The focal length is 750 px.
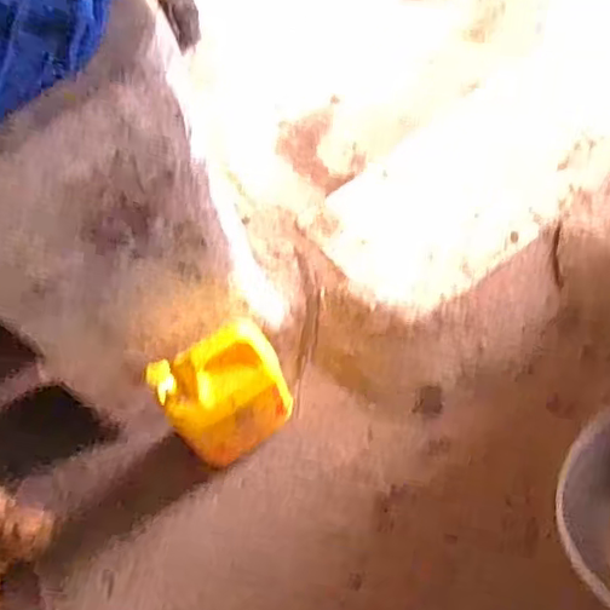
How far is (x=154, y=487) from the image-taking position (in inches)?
51.45

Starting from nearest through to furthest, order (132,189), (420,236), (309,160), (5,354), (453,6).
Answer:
(132,189)
(5,354)
(420,236)
(309,160)
(453,6)

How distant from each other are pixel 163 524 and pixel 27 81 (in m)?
0.790

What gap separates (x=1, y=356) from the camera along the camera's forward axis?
1.139 m

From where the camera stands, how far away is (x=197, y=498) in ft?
4.251

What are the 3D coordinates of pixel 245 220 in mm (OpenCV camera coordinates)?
(-112, -157, 1463)

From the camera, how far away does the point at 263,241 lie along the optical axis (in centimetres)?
144.8

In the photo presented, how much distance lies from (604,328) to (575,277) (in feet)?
0.344

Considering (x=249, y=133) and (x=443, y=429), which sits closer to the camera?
(x=443, y=429)

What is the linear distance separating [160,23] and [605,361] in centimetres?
89.7

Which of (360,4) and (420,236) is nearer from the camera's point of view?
(420,236)

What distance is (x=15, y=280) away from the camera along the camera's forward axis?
3.018 ft

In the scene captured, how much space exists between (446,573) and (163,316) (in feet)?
2.044

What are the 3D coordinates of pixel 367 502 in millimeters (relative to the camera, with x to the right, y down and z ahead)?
(110, 346, 1269)

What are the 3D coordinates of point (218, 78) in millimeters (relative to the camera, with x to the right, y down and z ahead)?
(-182, -483, 1658)

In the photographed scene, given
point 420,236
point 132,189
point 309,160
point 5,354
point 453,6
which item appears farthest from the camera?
point 453,6

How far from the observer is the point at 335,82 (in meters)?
1.658

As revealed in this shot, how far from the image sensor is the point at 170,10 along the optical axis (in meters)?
1.622

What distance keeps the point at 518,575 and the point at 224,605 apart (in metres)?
0.487

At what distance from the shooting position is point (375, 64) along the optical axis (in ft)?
5.511

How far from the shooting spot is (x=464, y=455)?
4.173ft

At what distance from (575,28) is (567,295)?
0.689 metres

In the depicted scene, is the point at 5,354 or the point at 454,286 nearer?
the point at 5,354
